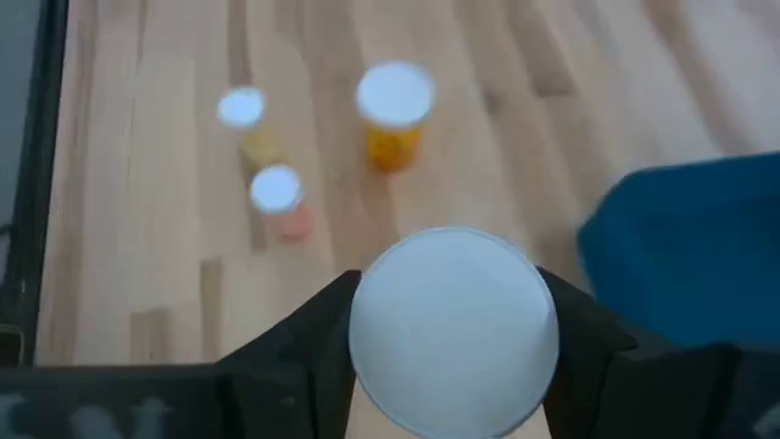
1. If someone pokes the left side of the yellowish bottle at (241, 104) from the camera's perspective, does it slide farther or closer with respect to the white cap at (396, 89)?
1: closer 2: farther
1
2. With x increasing rightward in the image, would sorting the list [the white cap at (396, 89), the pink bottle at (277, 188)] by descending x leave it unchanged?
1: yes 2: no
1
